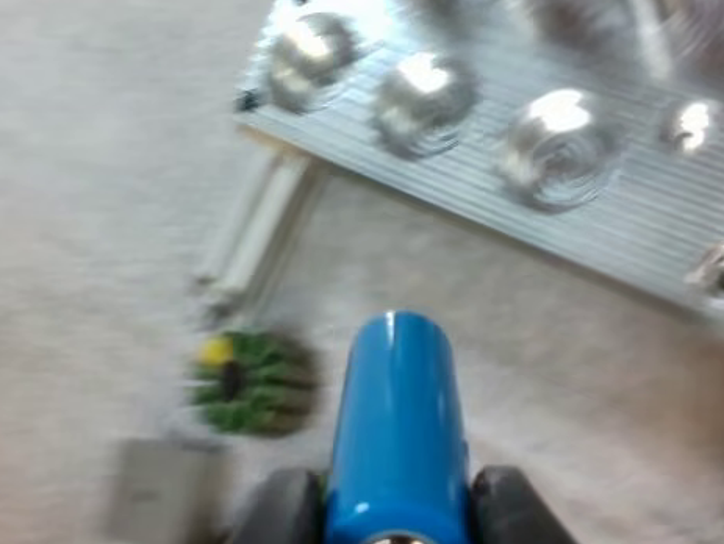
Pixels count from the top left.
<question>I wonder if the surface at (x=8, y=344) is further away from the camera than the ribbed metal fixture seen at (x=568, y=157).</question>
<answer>Yes</answer>
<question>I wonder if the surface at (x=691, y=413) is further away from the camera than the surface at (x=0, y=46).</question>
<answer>No</answer>
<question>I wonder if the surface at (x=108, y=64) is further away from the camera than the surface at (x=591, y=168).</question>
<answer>Yes</answer>
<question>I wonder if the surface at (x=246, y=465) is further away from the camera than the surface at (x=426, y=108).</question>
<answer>Yes</answer>
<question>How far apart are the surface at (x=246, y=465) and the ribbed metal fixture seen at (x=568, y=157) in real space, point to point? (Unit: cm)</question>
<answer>17.9</answer>
